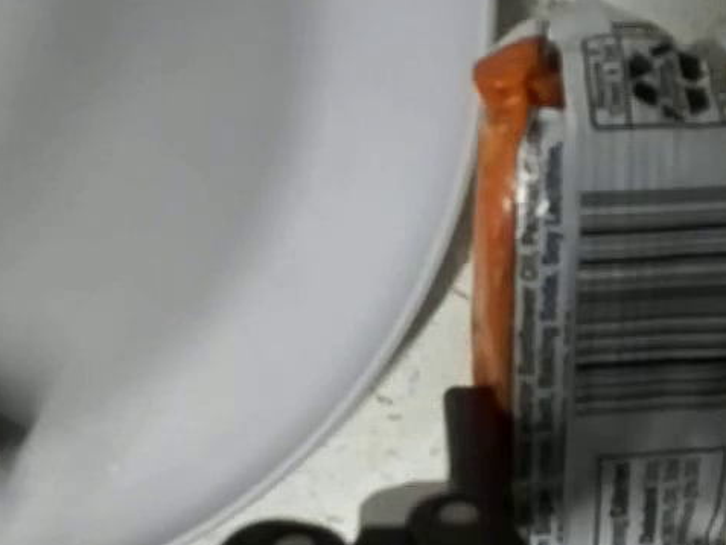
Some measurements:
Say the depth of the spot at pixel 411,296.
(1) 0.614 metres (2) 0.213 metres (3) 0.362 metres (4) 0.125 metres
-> (2)
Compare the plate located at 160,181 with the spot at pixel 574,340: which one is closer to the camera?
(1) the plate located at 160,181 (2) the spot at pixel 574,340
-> (2)
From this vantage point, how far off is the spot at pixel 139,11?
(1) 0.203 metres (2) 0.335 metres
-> (1)
